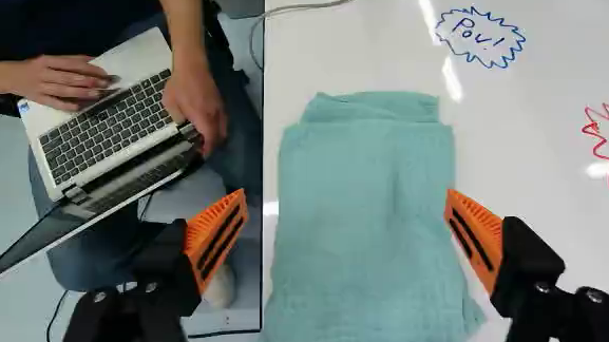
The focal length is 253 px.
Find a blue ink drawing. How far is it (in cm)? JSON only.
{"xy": [480, 38], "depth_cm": 31.4}
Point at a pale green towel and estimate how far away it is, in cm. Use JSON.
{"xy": [363, 225], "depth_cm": 22.0}
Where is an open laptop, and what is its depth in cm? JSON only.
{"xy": [114, 125], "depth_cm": 45.0}
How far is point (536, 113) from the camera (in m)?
0.266
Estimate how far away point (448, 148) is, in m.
0.251
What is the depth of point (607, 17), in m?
0.309
